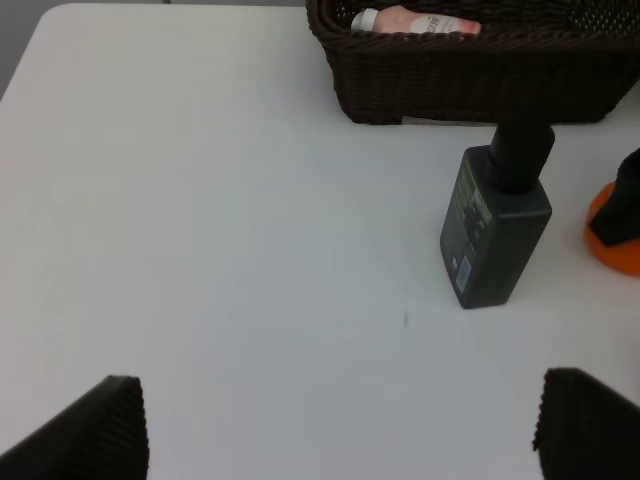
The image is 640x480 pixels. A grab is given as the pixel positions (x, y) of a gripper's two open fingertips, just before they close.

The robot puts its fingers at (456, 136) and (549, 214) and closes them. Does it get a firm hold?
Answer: Yes

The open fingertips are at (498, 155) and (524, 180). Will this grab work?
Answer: No

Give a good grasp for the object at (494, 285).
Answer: [[473, 134], [553, 204]]

